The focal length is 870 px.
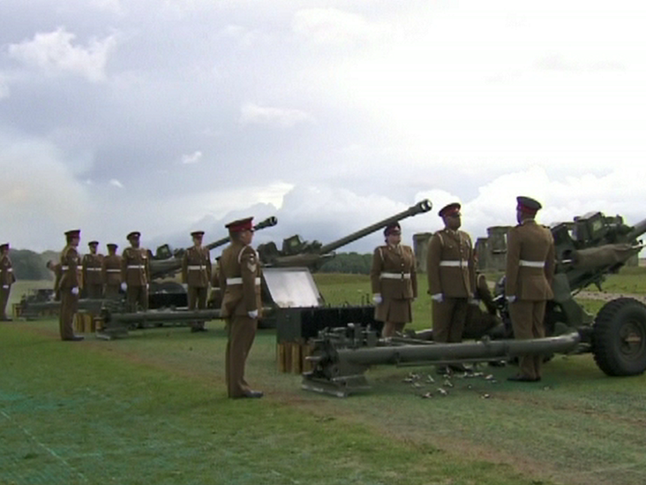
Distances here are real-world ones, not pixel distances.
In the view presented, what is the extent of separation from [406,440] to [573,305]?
4262 mm

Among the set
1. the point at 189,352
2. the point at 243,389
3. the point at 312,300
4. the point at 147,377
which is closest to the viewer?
the point at 243,389

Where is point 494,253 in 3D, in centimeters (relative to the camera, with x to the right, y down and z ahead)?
(229, 14, 1166)

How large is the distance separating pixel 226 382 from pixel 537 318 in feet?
11.2

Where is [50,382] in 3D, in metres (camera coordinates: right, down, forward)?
(-3.09, 1.59, 9.86)

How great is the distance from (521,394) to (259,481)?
3.83 metres

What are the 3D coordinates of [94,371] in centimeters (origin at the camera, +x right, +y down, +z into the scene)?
(-282, 159, 1072)

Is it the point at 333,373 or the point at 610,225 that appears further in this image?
the point at 610,225

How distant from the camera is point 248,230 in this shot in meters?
8.75

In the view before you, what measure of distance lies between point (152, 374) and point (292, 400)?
282cm

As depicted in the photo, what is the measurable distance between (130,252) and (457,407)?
1150 centimetres

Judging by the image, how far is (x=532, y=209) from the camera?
9.39 metres

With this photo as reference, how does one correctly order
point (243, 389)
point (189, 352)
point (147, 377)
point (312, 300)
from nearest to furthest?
point (243, 389), point (147, 377), point (189, 352), point (312, 300)

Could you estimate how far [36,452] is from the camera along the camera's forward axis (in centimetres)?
624

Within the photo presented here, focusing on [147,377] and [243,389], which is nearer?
[243,389]

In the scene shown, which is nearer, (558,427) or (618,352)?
(558,427)

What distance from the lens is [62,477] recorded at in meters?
5.52

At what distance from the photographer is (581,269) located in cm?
1009

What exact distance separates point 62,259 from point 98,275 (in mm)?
4434

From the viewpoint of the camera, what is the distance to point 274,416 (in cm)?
726

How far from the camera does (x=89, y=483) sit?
5333mm

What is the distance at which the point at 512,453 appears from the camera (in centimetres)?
578

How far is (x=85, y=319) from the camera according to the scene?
17.6 metres
